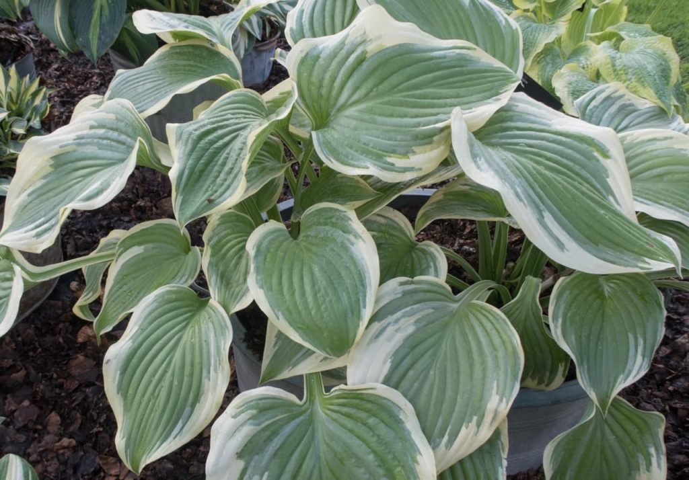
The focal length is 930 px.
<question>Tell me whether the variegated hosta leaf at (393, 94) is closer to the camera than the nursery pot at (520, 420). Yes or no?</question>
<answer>Yes</answer>
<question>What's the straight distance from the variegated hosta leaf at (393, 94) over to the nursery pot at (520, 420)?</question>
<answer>27.6 centimeters</answer>
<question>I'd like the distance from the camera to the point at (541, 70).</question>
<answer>98.1 centimeters</answer>
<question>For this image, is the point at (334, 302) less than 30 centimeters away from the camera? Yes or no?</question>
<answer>No</answer>
